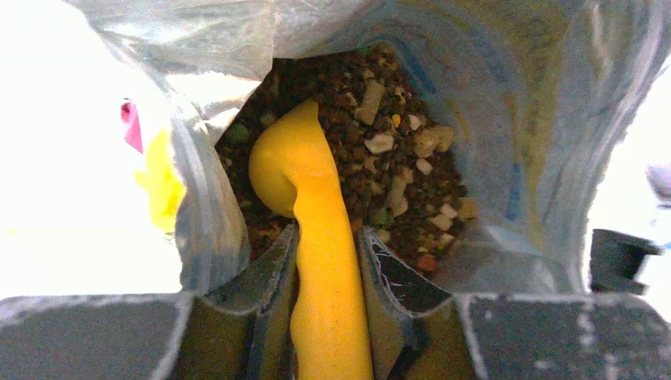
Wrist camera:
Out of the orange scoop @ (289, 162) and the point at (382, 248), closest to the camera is the point at (382, 248).
